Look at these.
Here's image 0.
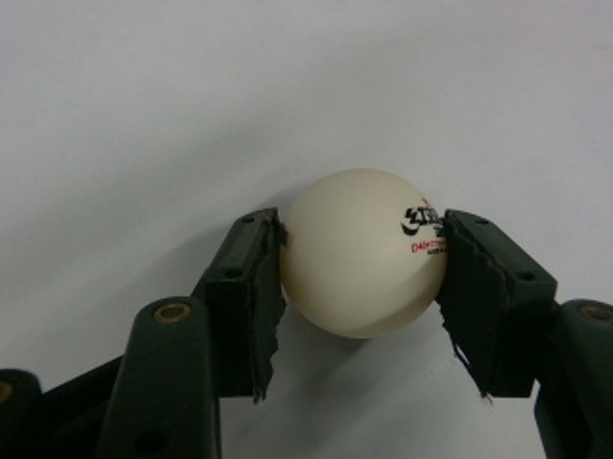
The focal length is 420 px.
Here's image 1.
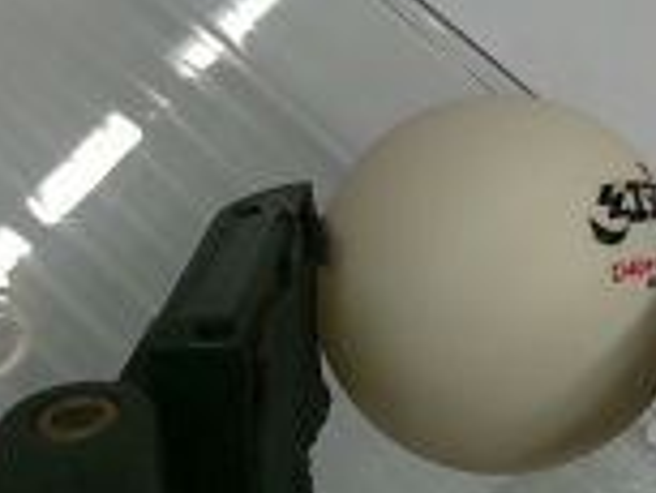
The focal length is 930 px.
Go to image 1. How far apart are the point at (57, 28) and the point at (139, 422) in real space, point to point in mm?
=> 150 mm
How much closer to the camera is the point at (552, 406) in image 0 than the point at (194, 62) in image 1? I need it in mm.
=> 138 mm
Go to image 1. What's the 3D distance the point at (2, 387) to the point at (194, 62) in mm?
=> 77 mm
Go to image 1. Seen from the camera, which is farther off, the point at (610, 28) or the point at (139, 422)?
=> the point at (610, 28)
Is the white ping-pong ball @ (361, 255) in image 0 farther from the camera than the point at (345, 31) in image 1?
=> no
